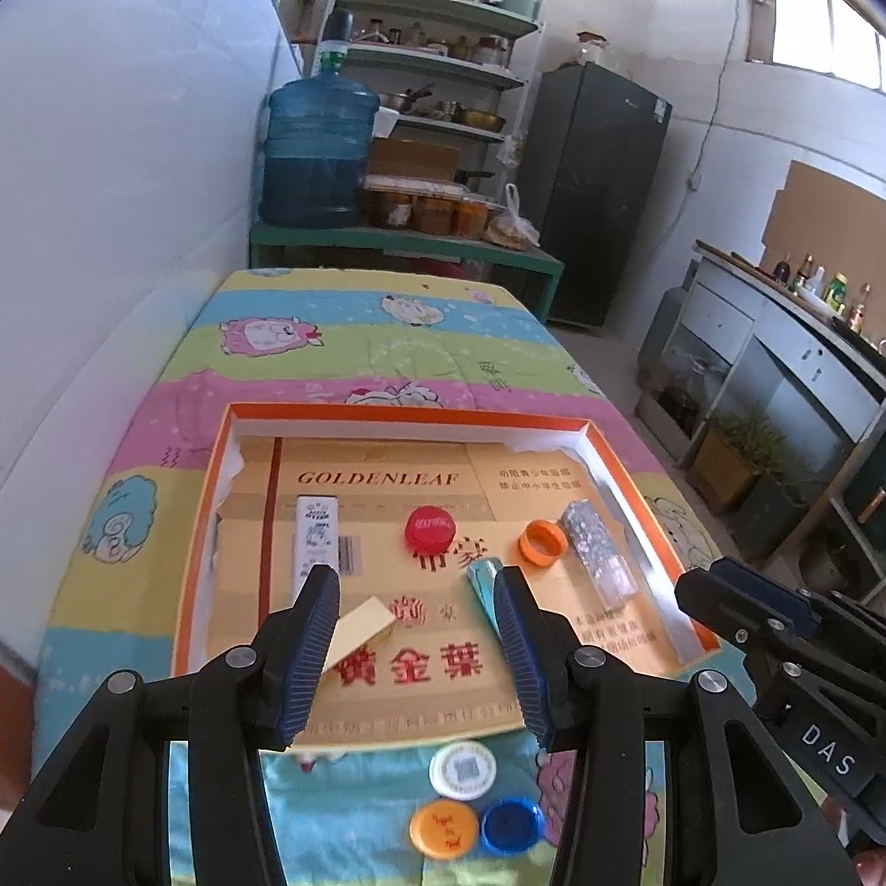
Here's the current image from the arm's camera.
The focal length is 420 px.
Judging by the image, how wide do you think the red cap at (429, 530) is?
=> The red cap at (429, 530): about 30 mm.
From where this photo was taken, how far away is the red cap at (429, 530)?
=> Close to 249 mm.
